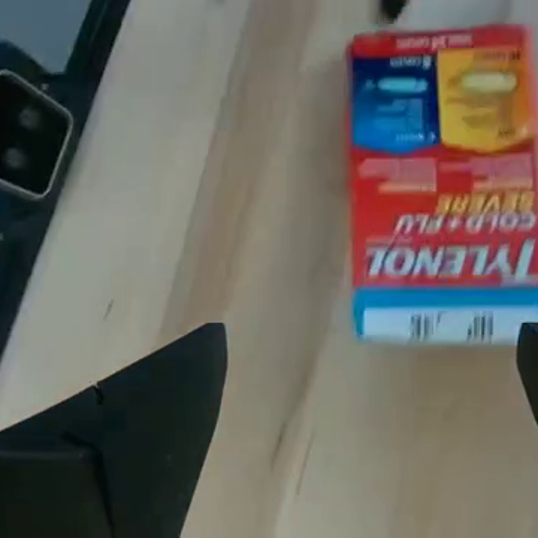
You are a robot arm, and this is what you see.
### how far till the fingertips are even with the box at column 447, row 186
[metres]
0.084 meters along the approach axis.

### What's the image-vertical offset of the box at column 447, row 186 from the gripper's line in the wrist camera? [metres]
0.021 meters up in the tool frame.

### gripper to the box at column 447, row 186: go left or go right?
Right, no doubt.

